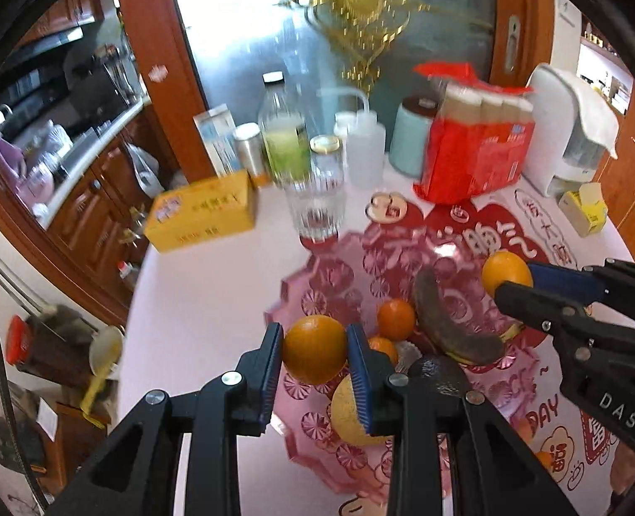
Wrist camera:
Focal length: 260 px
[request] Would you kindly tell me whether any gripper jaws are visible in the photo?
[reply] Yes, they are.
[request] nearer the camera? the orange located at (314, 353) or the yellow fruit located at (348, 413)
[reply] It looks like the orange is nearer.
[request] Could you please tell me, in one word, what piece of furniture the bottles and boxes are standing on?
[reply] Table
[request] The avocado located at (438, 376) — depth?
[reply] The camera is 7.6 in from the avocado located at (438, 376).
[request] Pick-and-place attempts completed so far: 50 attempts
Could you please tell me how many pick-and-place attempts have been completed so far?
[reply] 50 attempts
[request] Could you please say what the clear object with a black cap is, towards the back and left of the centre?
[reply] It is a bottle with some green on its lower part.
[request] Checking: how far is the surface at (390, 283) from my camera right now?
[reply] Depth: 11.4 in.
